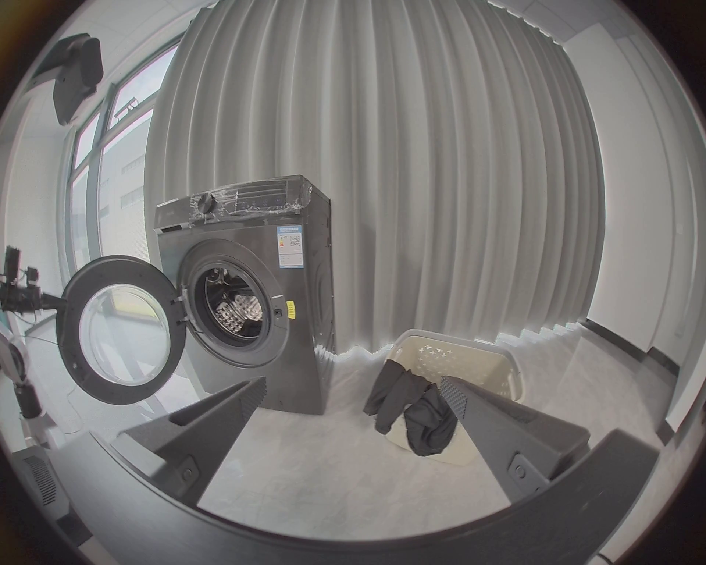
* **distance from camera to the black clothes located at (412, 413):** 37.4 centimeters
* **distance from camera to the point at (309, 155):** 80.7 centimeters
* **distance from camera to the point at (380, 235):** 87.0 centimeters
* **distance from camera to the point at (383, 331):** 105.1 centimeters
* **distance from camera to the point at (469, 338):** 103.6 centimeters
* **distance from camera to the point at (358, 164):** 82.7 centimeters
